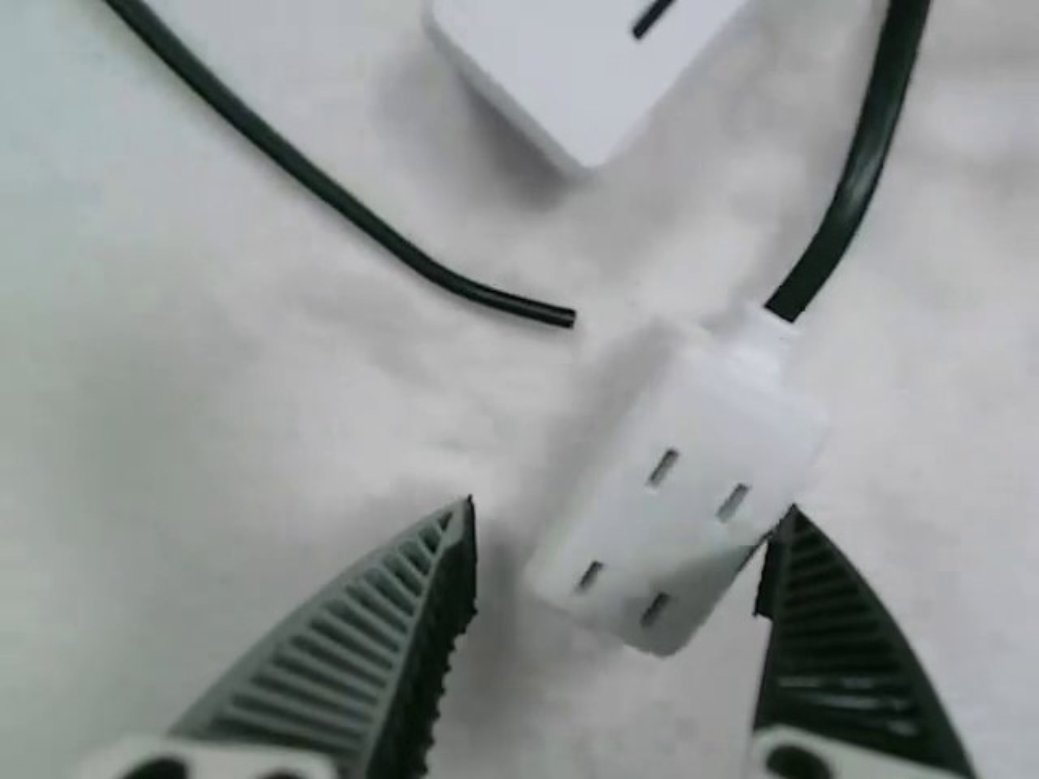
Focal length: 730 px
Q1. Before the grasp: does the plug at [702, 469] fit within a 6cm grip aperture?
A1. Yes

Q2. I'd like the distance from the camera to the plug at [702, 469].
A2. About 12cm

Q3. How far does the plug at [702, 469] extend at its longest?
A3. About 6cm

